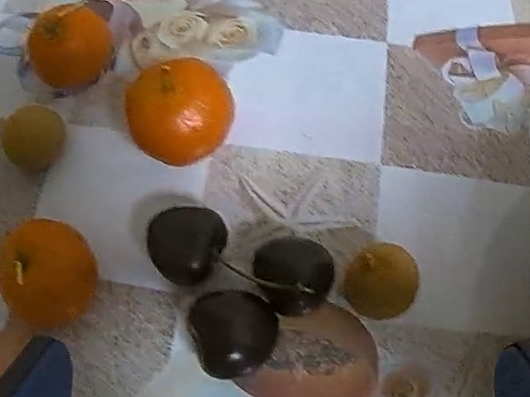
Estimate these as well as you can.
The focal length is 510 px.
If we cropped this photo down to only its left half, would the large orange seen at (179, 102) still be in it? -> Yes
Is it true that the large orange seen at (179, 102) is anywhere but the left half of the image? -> No
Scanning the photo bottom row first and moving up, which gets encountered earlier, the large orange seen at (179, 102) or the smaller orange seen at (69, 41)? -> The large orange
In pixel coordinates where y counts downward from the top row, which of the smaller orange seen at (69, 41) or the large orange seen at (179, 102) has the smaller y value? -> The smaller orange
